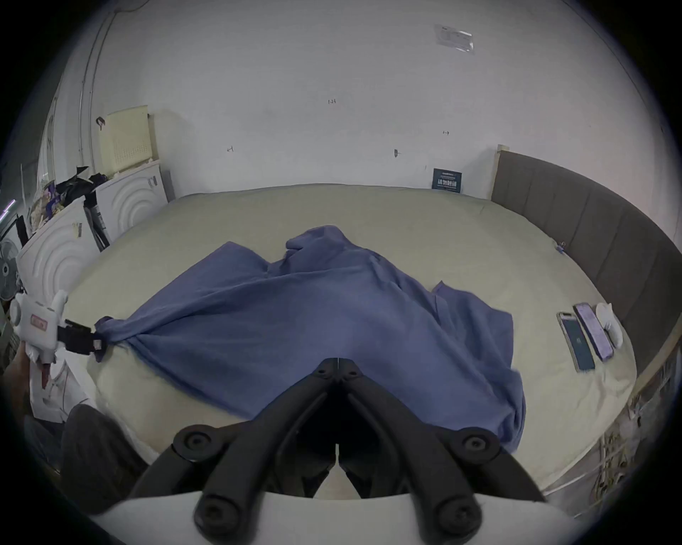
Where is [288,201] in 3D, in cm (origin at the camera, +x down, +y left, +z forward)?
(-29.1, 21.0, 76.6)

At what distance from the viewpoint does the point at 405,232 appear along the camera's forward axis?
1.665 ft

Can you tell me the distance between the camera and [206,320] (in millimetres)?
253

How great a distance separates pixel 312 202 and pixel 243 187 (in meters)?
0.685

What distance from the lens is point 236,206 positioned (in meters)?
0.762

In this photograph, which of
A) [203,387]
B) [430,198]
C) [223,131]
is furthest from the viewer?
[223,131]

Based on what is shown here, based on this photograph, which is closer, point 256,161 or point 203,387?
point 203,387

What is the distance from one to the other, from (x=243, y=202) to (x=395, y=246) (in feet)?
2.312

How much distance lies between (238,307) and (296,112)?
3.492 ft

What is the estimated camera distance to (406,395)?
0.182 meters

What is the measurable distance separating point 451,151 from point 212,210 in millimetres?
1227

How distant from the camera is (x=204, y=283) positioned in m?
0.316

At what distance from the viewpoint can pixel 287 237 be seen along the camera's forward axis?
1.616 ft

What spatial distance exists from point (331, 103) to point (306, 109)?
0.137 meters

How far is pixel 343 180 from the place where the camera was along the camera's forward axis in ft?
3.387

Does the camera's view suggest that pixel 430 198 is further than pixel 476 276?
Yes

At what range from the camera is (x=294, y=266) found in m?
0.345

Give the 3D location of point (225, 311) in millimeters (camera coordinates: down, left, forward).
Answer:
(56, 170, 262)

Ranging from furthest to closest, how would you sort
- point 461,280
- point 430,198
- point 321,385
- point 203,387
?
point 430,198, point 461,280, point 203,387, point 321,385

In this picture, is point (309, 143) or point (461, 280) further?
point (309, 143)

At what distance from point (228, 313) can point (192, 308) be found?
0.227ft

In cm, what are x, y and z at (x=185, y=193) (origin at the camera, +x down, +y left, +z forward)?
(-59.4, 115.8, 114.2)

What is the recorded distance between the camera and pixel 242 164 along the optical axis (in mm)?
1014
